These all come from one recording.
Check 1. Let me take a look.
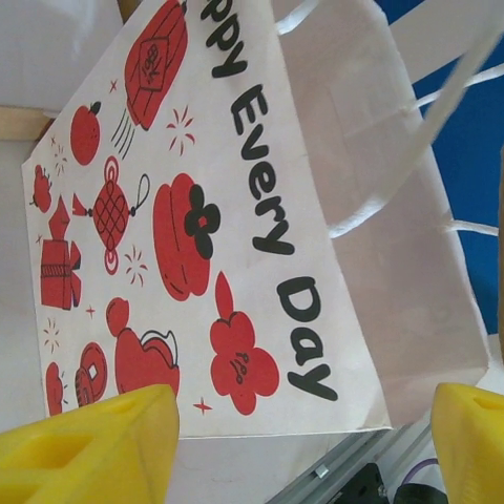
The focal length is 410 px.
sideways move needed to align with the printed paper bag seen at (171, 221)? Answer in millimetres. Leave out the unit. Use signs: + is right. -57
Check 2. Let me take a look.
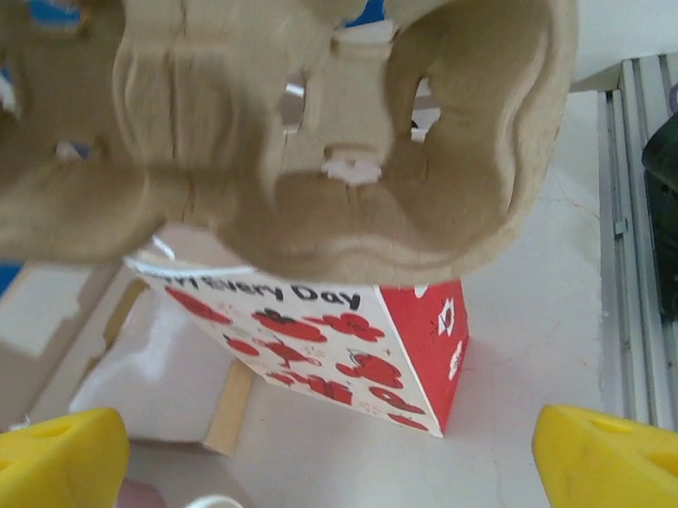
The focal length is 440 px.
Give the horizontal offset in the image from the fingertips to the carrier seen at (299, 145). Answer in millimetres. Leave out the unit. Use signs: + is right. -10
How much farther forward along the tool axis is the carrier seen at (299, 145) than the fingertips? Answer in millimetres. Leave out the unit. 83
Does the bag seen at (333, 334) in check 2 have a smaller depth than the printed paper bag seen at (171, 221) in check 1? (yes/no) No.
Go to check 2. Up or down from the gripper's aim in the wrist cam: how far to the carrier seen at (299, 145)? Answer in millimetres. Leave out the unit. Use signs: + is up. 45
